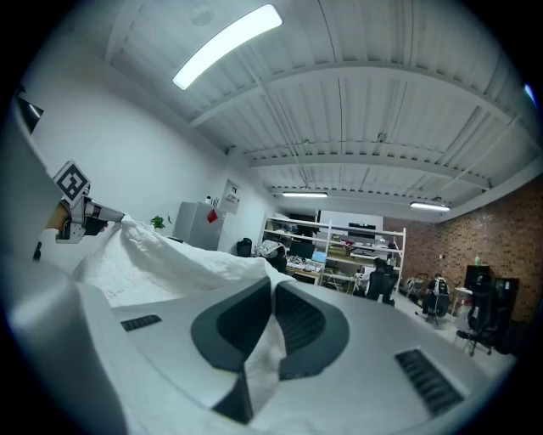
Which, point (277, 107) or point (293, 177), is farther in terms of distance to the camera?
point (293, 177)

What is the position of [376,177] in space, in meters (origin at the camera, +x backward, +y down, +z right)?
(-2.229, -0.860, 2.190)

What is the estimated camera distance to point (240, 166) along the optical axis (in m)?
2.488

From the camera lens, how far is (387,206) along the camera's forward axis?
9.555 ft

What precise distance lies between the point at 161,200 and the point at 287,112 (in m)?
2.082

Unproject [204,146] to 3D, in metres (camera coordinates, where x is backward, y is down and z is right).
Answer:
(-1.862, -1.232, -1.201)

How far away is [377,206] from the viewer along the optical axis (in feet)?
10.043

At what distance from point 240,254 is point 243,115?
2.511 meters

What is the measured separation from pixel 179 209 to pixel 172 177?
0.487 meters

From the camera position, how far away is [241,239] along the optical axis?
2771 millimetres

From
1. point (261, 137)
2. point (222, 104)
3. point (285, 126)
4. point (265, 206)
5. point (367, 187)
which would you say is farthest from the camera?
point (265, 206)

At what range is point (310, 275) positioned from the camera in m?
2.113

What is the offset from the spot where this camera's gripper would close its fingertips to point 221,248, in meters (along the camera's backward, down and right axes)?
(-2.175, 0.523, -0.980)

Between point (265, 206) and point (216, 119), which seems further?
point (265, 206)

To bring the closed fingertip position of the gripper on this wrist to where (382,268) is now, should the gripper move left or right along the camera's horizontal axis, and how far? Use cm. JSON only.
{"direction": "right", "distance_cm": 173.7}

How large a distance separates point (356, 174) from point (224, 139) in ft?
9.168

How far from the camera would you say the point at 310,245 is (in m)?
2.806

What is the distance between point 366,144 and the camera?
60.57 inches

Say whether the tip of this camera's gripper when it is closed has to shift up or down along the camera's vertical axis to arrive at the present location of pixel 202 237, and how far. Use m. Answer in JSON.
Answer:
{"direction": "down", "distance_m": 0.202}

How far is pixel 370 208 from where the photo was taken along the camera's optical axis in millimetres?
3153

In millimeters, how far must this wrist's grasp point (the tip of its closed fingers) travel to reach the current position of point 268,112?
2008

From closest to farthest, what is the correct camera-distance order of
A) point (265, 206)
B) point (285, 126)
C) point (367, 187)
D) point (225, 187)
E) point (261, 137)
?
point (285, 126) → point (261, 137) → point (225, 187) → point (367, 187) → point (265, 206)

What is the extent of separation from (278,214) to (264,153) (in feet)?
7.646

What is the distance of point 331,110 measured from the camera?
1.211m

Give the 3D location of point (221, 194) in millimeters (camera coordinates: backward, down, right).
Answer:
(-2164, -431, -948)

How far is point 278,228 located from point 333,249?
180.7 centimetres
